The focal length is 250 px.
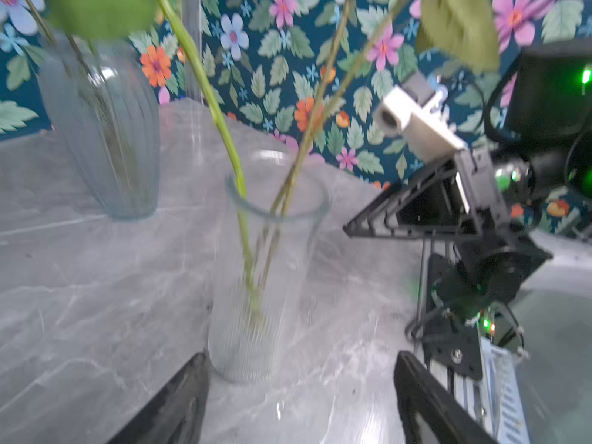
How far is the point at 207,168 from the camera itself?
1.638ft

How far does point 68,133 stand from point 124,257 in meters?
0.141

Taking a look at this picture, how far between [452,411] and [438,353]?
0.977 ft

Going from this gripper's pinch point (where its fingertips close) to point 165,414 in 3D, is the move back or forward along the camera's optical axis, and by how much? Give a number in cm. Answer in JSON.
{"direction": "back", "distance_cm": 2.8}

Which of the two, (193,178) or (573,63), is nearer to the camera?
(573,63)

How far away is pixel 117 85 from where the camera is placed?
0.262 metres

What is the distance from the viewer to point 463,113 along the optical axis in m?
0.505

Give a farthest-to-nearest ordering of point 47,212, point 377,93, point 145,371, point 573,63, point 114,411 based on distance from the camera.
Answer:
point 377,93
point 47,212
point 145,371
point 114,411
point 573,63

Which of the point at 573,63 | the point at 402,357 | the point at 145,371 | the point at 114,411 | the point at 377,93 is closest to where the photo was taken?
the point at 402,357

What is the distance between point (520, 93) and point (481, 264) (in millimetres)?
171

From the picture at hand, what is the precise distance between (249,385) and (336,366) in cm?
9.7

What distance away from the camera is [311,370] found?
0.270m

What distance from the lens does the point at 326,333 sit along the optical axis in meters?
0.305

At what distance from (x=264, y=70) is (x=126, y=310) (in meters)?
0.600

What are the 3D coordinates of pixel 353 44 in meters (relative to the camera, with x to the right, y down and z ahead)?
(0.126, -0.359, 0.538)

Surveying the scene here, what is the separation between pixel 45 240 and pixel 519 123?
0.525 meters

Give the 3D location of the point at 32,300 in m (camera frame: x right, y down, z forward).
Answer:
(-0.274, 0.076, 0.267)

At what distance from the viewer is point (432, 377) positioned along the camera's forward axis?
7.4cm

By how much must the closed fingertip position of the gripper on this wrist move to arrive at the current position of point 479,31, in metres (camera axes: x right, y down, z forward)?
(0.096, -0.148, 0.037)

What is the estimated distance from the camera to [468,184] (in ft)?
0.601

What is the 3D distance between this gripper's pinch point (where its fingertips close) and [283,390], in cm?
19.3

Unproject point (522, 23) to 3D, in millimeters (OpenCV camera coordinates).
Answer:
(385, -314, 409)

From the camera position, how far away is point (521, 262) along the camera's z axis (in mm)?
256

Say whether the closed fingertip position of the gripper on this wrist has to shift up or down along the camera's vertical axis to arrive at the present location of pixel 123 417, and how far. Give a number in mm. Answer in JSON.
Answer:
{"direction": "down", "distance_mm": 104}

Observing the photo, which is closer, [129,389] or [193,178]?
[129,389]

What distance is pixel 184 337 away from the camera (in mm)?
270
